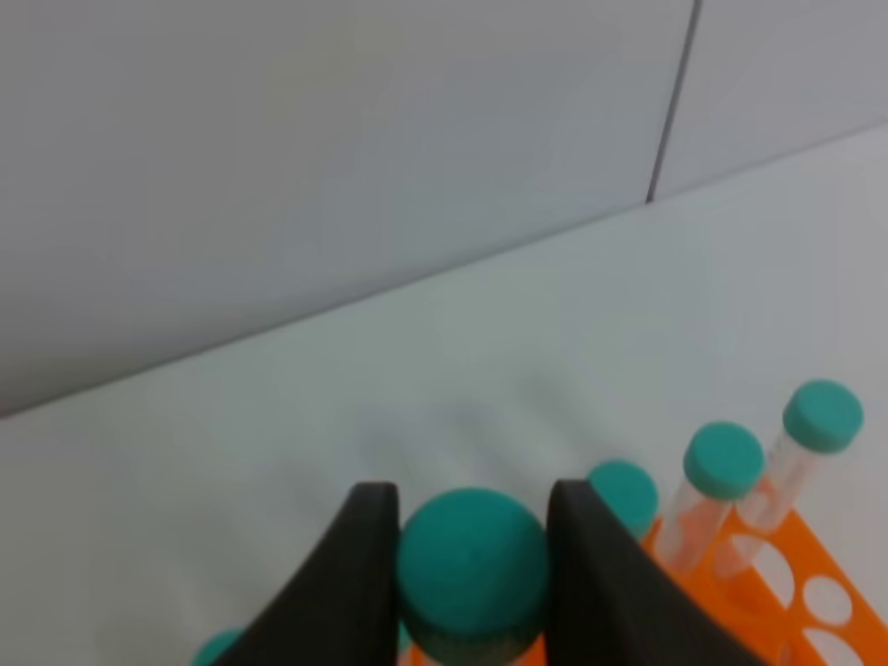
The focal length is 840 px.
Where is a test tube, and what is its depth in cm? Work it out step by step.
Pixel: (473, 551)
Edge pixels: (397, 577), (548, 577)
Apparent span = 548 - 397 = 151 px
Actual span ≈ 1.8 cm
Depth = focal length × actual span / apparent span = 840 × 1.8 / 151 = 10.0 cm
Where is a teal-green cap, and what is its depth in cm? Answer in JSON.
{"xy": [711, 475], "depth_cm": 26.3}
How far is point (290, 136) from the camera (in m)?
0.401
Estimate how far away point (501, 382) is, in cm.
44.7
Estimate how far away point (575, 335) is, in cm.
47.0
